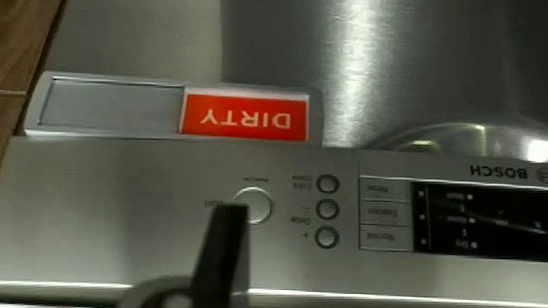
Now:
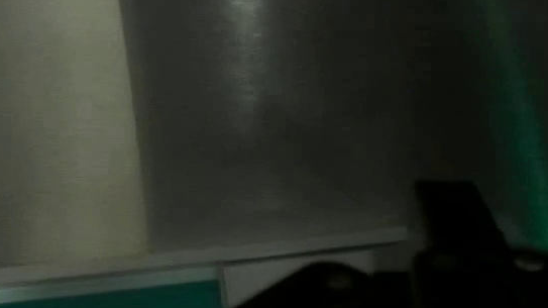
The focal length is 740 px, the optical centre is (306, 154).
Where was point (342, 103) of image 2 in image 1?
[263, 31]
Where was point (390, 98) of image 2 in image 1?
[289, 32]
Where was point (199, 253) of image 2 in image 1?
[173, 81]
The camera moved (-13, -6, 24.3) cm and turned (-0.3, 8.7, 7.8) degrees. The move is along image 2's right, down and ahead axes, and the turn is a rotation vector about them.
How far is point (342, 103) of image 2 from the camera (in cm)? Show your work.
In image 1: (263, 31)
Lens distortion: small
With the camera's turn undone = (263, 31) rotated by (0.3, -8.7, -7.8) degrees = (131, 39)
Parallax in x = 131 - 342 = -211 px
Pixels from centre = 131 - 306 = -175 px
Depth = (focal length · move right - pixels from centre · move ahead) / parallax = (740 · (-13) - (-175) · 24.3) / (-211) = (-9620 - (-4252.5)) / (-211) = -5367.5 / (-211) = 25.4 cm
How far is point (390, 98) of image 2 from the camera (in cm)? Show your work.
In image 1: (289, 32)
Lens distortion: small
With the camera's turn undone = (289, 32) rotated by (0.3, -8.7, -7.8) degrees = (158, 37)
Parallax in x = 158 - 390 = -232 px
Pixels from centre = 158 - 306 = -148 px
Depth = (focal length · move right - pixels from centre · move ahead) / parallax = (740 · (-13) - (-148) · 24.3) / (-232) = (-9620 - (-3596.4)) / (-232) = -6023.6 / (-232) = 26.0 cm
